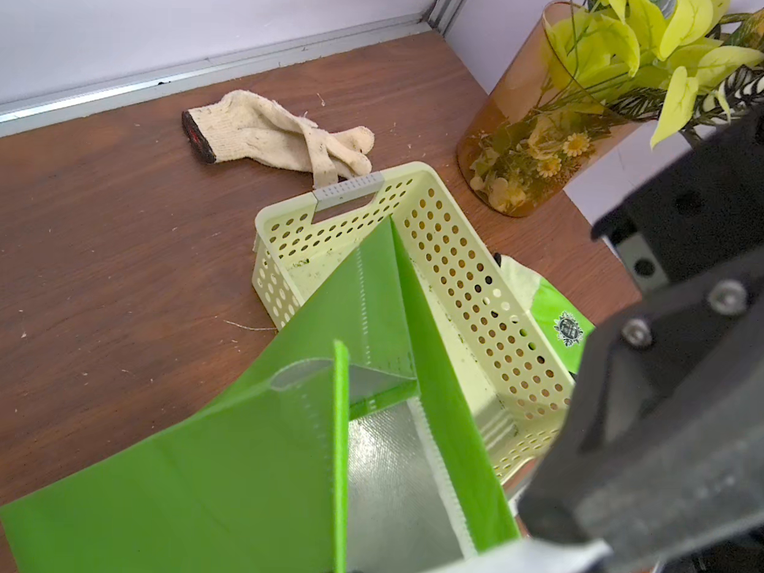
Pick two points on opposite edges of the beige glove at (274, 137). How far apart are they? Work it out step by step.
Actual size ≈ 20.7 cm
Edges: (183, 116), (367, 159)
Apparent size = √((367 − 183)² + (159 − 116)²) = 189 px
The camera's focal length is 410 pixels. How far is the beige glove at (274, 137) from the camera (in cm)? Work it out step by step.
Distance = focal length × actual size ÷ apparent size = 410 × 20.7 ÷ 189 = 44.9 cm
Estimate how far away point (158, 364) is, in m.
0.350
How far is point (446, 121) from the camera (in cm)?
60.8
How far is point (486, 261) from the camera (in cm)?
41.8
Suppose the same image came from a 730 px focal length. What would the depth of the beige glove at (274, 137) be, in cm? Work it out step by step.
Distance = focal length × actual size ÷ apparent size = 730 × 20.7 ÷ 189 = 80.0 cm
